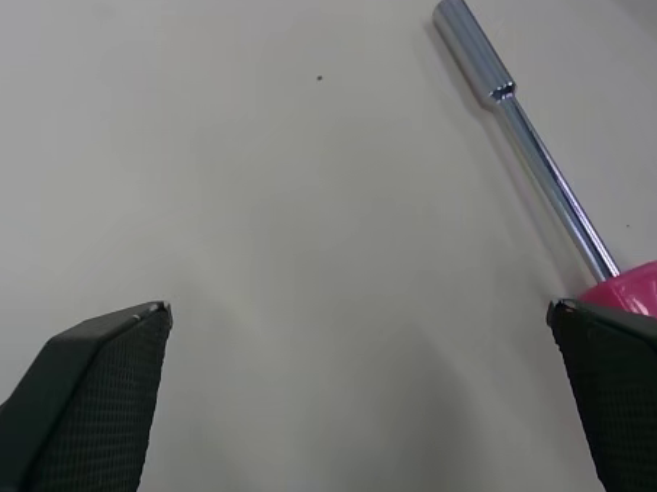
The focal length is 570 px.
depth at the point at x=463, y=144 ... 16 centimetres.
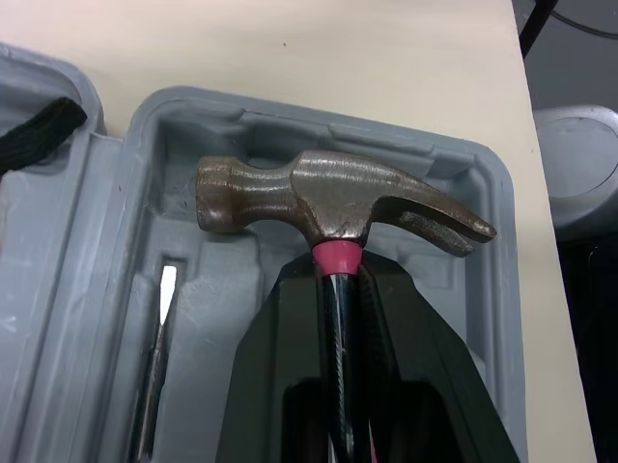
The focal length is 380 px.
depth at the point at x=317, y=218 ... 10 centimetres.
